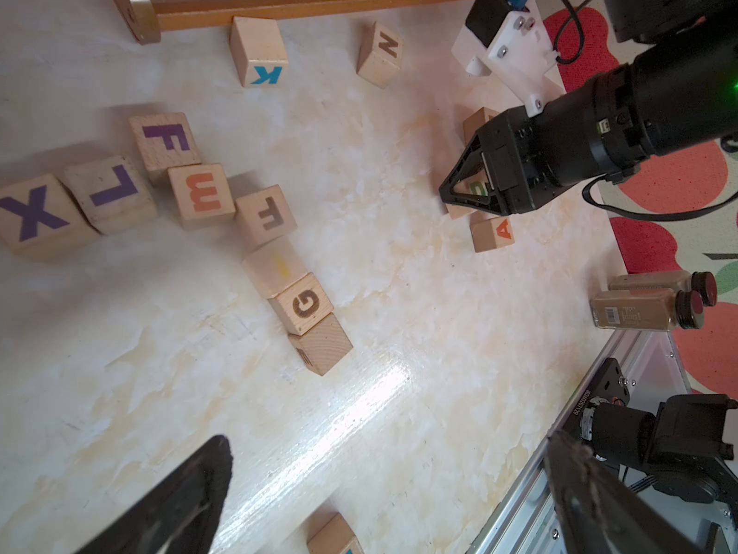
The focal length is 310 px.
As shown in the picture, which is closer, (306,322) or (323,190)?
(306,322)

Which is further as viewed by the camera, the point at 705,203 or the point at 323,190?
the point at 705,203

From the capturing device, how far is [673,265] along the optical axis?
503 millimetres

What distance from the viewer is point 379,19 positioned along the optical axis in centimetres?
29.7

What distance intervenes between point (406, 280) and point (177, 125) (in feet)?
0.650

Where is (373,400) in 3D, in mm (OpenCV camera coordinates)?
(4, 96, 262)

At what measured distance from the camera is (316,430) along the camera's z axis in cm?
23.8

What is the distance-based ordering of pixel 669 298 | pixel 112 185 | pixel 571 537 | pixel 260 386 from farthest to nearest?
1. pixel 669 298
2. pixel 260 386
3. pixel 112 185
4. pixel 571 537

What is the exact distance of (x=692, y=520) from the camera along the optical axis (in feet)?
1.714

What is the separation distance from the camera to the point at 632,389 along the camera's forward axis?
461mm

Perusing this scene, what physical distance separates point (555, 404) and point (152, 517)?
1.389ft

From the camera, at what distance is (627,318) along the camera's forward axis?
1.300ft

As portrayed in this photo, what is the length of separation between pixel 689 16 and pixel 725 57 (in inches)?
0.95

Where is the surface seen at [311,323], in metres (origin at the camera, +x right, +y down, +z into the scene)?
(-0.038, 0.029, 0.213)

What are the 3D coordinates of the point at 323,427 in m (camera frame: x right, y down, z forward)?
(-0.034, 0.107, 0.241)

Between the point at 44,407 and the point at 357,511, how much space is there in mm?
208

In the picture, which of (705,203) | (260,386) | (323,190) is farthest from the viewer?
(705,203)

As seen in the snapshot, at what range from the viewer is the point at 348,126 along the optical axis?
0.273m

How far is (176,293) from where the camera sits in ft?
0.673

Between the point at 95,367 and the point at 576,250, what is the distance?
0.515 metres

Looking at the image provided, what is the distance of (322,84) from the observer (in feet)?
0.866

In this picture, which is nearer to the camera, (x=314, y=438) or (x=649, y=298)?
(x=314, y=438)

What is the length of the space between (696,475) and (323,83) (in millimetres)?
491
